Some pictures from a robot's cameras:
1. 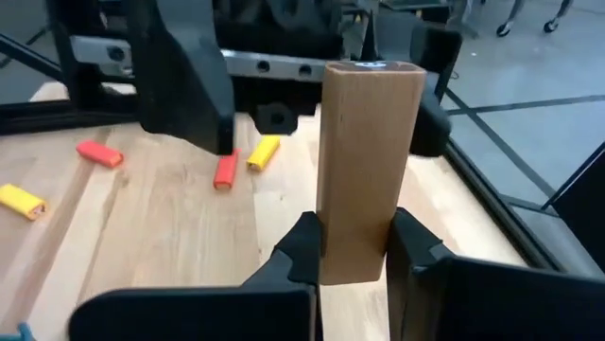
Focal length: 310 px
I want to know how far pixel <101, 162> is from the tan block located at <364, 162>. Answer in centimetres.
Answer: 48.9 cm.
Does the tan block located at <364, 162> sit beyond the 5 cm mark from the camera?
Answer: Yes.
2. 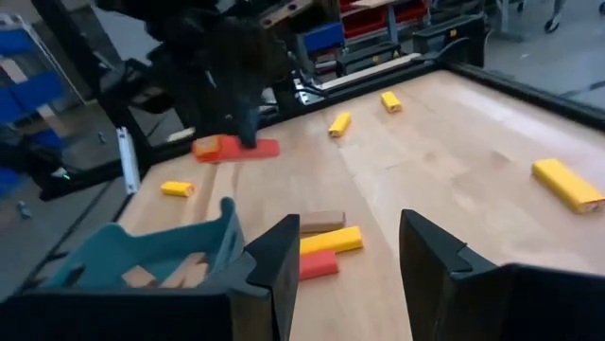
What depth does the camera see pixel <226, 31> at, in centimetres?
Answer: 20.3 cm.
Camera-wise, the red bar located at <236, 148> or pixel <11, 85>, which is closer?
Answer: The red bar located at <236, 148>.
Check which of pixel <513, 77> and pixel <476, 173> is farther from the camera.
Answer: Pixel <513, 77>.
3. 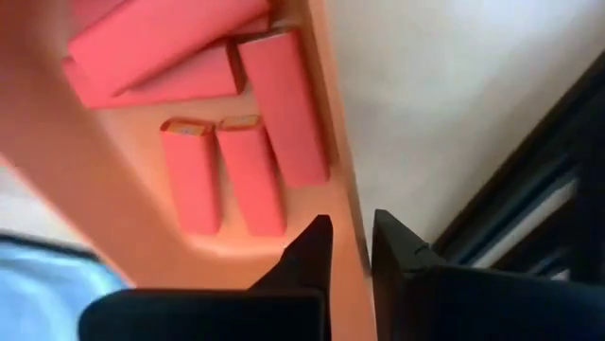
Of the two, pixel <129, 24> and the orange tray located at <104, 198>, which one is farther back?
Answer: The orange tray located at <104, 198>.
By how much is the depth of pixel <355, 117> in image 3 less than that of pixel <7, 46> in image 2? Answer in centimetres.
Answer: 303.5 cm.
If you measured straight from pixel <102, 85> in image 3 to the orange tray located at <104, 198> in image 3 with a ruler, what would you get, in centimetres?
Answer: 6.8 cm.
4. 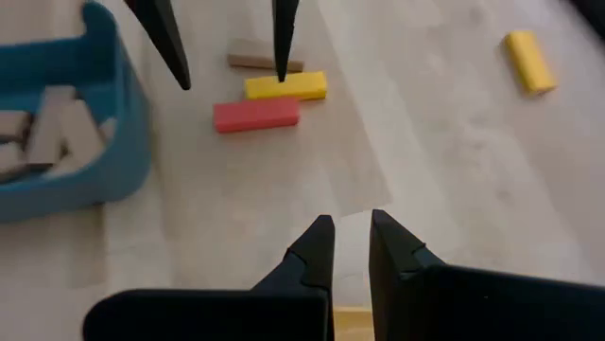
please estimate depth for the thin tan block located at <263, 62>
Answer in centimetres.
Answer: 30.1 cm.
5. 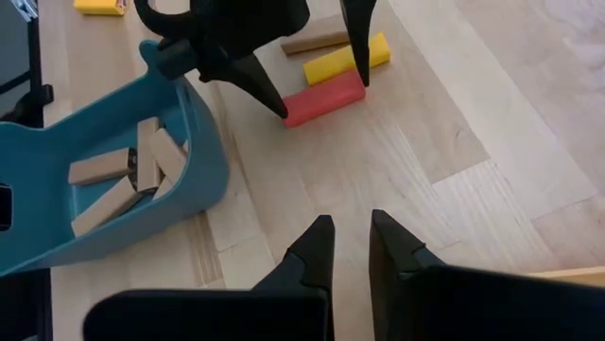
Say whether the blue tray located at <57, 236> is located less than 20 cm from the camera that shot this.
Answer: No.
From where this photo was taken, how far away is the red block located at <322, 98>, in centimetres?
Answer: 26.7 cm.
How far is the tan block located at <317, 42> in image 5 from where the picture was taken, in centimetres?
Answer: 29.2 cm.
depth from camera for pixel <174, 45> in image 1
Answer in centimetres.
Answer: 9.2 cm.
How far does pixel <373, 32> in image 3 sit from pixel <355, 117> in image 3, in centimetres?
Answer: 4.1 cm.
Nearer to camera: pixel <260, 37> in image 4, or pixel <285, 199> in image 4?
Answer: Pixel <285, 199> in image 4.
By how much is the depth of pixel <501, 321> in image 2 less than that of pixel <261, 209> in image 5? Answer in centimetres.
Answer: 22.4 cm.
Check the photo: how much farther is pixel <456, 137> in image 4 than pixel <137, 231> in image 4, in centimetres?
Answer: 4.8 cm.
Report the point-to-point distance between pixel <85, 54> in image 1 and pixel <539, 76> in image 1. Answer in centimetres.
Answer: 308.5 cm.
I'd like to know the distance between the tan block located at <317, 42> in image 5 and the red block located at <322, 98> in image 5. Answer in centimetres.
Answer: 6.5 cm.
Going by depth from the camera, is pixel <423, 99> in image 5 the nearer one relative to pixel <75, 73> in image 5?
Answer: Yes.
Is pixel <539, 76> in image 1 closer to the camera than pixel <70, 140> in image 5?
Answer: No.
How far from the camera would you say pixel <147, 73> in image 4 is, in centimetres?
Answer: 29.8 cm.
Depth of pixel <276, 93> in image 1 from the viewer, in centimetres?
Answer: 15.3 cm.
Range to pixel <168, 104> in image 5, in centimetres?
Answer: 30.4 cm.
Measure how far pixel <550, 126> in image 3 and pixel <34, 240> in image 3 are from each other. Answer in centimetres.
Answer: 34.7 cm.
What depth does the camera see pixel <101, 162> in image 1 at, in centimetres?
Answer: 45.7 cm.
